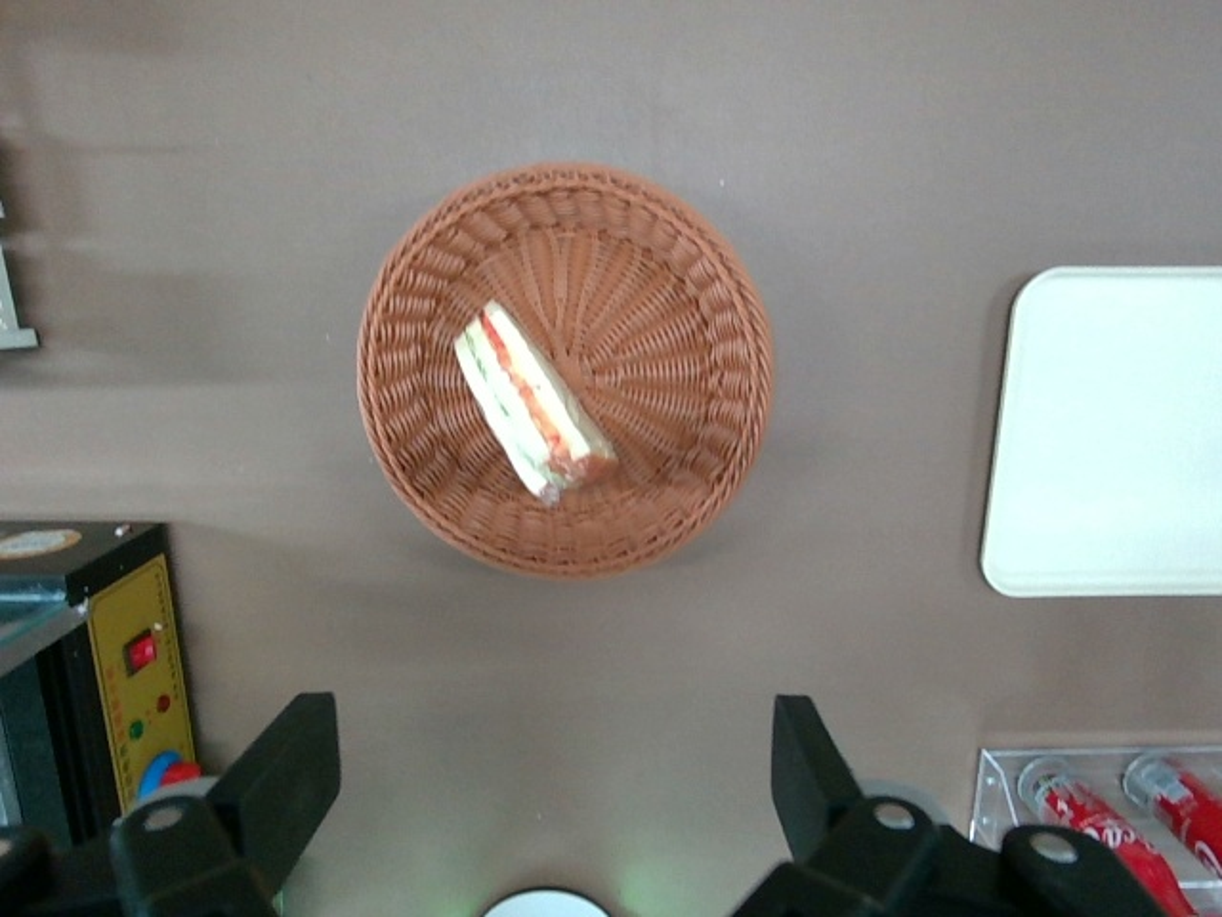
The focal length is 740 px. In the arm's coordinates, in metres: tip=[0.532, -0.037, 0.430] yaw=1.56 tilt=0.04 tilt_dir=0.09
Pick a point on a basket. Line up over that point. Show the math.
Basket: at (707, 287)
Going straight down, the gripper lands at: (591, 448)
Error right in the image ≈ 0.083 m
Error up in the image ≈ 0.102 m
Image right, in the arm's axes = (cos(yaw), sin(yaw)) = (cos(1.56), sin(1.56)) = (0.011, 1.000)
Image up, in the arm's axes = (-sin(yaw), cos(yaw)) = (-1.000, 0.011)
Move = error right × image right + error up × image up = 0.083 × (0.011, 1.000) + 0.102 × (-1.000, 0.011) = (-0.101, 0.084) m
Target = tip + move = (0.532, -0.037) + (-0.101, 0.084) = (0.431, 0.047) m
Length of the move = √((-0.101)² + 0.084²) = 0.131 m
Lined up already (within 0.02 m)? 0.131 ≥ 0.02, so no
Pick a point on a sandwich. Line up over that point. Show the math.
Sandwich: at (531, 402)
Going straight down, the gripper lands at: (591, 448)
Error right in the image ≈ -0.040 m
Error up in the image ≈ 0.029 m
Image right, in the arm's axes = (cos(yaw), sin(yaw)) = (cos(1.56), sin(1.56)) = (0.011, 1.000)
Image up, in the arm's axes = (-sin(yaw), cos(yaw)) = (-1.000, 0.011)
Move = error right × image right + error up × image up = -0.040 × (0.011, 1.000) + 0.029 × (-1.000, 0.011) = (-0.029, -0.040) m
Target = tip + move = (0.532, -0.037) + (-0.029, -0.040) = (0.503, -0.077) m
Length of the move = √((-0.029)² + (-0.040)²) = 0.049 m
Lined up already (within 0.02 m)? 0.049 ≥ 0.02, so no
